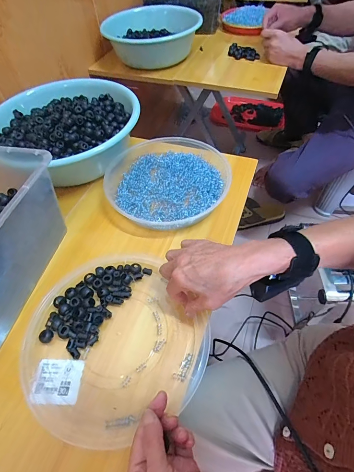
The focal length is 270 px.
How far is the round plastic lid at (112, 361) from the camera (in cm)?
36.0
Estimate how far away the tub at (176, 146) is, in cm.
52.0
